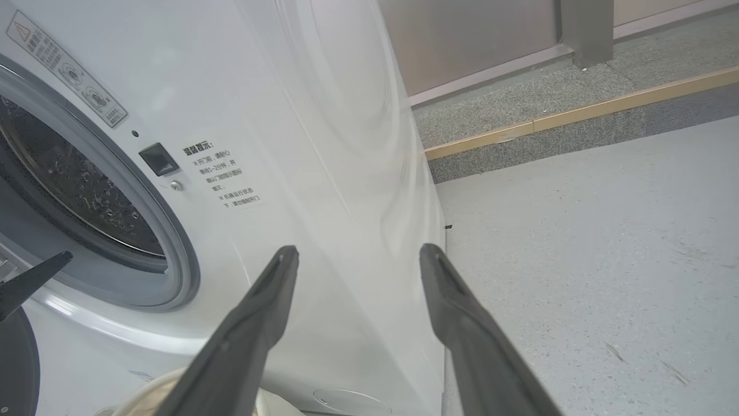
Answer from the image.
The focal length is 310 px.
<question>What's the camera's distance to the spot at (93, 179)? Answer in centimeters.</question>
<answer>40.8 centimeters or so.</answer>
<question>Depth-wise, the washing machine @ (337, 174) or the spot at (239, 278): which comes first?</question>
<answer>The washing machine @ (337, 174) is nearer.</answer>
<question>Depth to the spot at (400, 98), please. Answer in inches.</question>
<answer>19.5 inches, roughly.</answer>
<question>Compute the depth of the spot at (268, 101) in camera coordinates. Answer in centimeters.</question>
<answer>I'd say 18.4 centimeters.</answer>
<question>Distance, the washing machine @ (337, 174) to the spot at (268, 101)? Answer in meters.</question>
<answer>About 0.082 meters.</answer>
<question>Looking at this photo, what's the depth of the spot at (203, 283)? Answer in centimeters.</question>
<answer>I'd estimate 32.0 centimeters.</answer>
